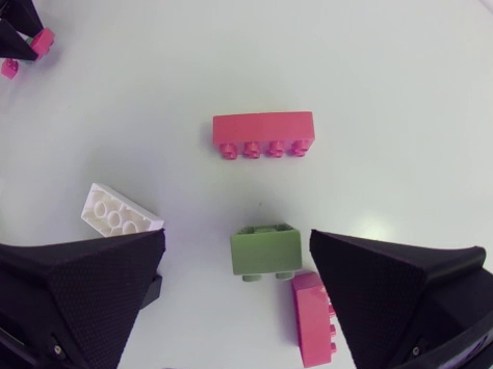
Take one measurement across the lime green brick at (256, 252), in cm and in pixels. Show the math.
Physical size: about 3.1 cm
Edge pixels: (232, 255), (300, 249)
Apparent size = sqrt((300 - 232)^2 + (255 - 249)^2) = 68 px
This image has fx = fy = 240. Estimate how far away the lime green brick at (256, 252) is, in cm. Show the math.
Distance from the camera = focal length * physical size / apparent size = 240 * 3.1 / 68 = 10.9 cm
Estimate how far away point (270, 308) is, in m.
0.153
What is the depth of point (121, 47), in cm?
20.8
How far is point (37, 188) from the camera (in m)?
0.194
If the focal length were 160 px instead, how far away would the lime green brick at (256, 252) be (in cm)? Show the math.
Distance from the camera = focal length * physical size / apparent size = 160 * 3.1 / 68 = 7.3 cm
